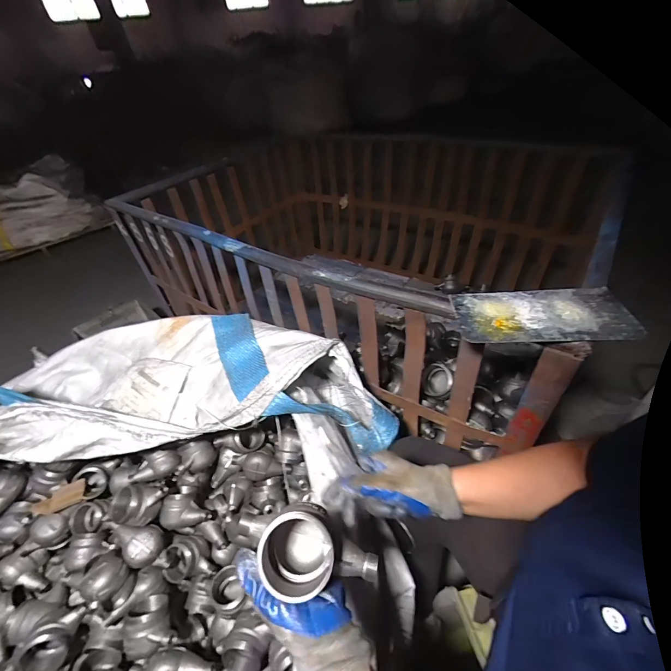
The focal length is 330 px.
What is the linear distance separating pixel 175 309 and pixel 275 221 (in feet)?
2.510

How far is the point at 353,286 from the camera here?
0.620 m

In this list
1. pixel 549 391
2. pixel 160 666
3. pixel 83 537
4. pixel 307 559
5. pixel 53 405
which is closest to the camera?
pixel 307 559

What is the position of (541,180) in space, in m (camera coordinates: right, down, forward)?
(0.710, -0.535, 1.128)

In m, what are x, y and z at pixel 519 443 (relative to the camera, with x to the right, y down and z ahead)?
(0.357, 0.210, 0.636)

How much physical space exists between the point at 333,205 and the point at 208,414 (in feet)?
5.123

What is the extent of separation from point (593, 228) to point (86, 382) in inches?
69.12

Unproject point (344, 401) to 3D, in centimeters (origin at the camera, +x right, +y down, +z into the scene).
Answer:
(2.5, 18.5, 92.2)

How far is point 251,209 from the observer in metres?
1.648

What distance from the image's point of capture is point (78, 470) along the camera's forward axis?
0.879 metres

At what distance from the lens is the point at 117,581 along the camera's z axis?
2.240 feet

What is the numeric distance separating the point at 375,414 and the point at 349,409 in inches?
9.36

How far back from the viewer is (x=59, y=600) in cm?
75.2

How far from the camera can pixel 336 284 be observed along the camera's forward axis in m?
0.638

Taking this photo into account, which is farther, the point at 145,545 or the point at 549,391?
the point at 145,545

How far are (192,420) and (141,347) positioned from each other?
0.996 ft

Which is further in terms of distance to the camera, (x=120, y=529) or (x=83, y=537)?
(x=83, y=537)

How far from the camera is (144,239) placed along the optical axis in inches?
45.58

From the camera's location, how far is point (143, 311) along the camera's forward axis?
5.531ft

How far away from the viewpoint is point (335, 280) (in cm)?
63.4

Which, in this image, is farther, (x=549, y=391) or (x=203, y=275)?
(x=203, y=275)

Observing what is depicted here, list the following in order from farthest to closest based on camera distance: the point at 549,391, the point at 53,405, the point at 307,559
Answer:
the point at 53,405 > the point at 549,391 > the point at 307,559

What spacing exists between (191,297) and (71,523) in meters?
0.732
